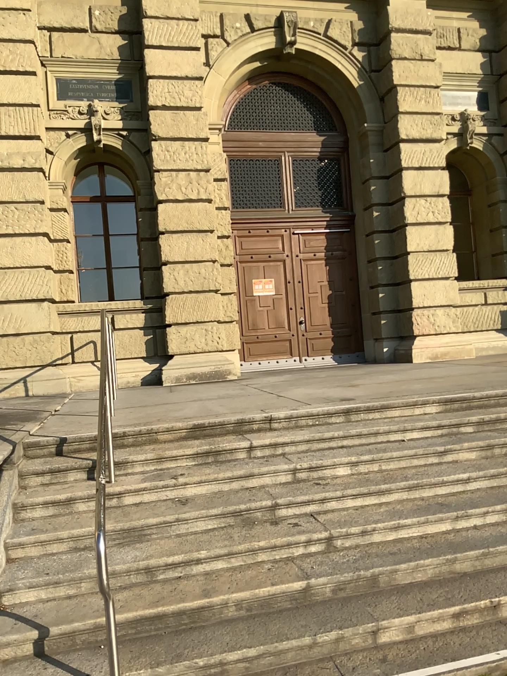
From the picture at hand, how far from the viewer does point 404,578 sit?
3.21 metres

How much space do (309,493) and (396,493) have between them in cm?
63

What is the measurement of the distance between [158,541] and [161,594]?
385mm

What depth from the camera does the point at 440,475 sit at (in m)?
4.18

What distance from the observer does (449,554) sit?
3.40 metres

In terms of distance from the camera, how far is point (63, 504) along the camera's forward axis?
12.1ft

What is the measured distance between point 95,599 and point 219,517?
90 cm

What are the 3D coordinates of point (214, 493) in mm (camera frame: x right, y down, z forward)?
(-262, 1114, 3814)

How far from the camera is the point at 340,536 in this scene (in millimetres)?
3492

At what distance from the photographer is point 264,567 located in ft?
10.6

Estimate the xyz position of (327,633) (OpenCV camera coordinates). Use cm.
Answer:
(38, 154, 283)

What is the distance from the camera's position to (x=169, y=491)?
3.80 m

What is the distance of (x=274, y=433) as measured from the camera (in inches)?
177

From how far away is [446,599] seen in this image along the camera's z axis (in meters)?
3.07

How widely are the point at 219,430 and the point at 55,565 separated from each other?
160 centimetres

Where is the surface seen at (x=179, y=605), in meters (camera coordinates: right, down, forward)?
(-0.39, 1.46, 2.97)
